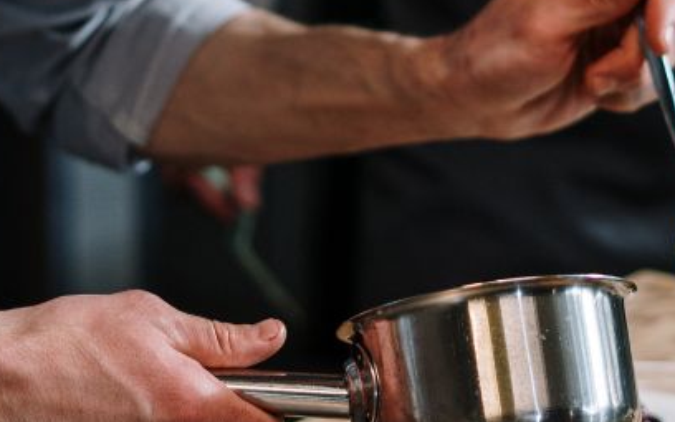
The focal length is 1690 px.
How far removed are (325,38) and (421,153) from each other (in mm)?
729

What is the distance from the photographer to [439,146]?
2.46 metres

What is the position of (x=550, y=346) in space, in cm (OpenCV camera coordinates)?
(14, 9, 109)

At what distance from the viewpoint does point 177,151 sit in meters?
1.80

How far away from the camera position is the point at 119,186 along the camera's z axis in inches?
132

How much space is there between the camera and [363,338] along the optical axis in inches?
43.1

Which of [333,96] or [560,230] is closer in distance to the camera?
[333,96]

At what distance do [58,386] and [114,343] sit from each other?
45 mm

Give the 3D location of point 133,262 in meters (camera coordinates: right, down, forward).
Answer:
(-0.41, 0.10, 3.43)

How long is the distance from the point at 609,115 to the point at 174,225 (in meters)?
1.33

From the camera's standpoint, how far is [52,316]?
110cm

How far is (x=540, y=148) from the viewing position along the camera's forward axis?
242 cm

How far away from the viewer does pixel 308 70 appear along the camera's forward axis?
5.72 ft

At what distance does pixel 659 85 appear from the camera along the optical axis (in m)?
1.49

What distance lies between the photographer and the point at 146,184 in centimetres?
344

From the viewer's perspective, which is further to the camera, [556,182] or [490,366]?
[556,182]

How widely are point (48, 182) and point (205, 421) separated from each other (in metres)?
2.14

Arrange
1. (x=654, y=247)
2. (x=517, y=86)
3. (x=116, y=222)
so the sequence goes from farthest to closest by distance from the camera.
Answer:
(x=116, y=222) → (x=654, y=247) → (x=517, y=86)

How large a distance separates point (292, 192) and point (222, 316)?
1.35 feet

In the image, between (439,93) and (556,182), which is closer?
(439,93)

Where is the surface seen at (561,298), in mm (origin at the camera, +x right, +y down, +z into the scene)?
(145, 57, 1093)

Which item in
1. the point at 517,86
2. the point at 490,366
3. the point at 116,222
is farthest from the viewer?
the point at 116,222

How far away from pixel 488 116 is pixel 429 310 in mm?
628
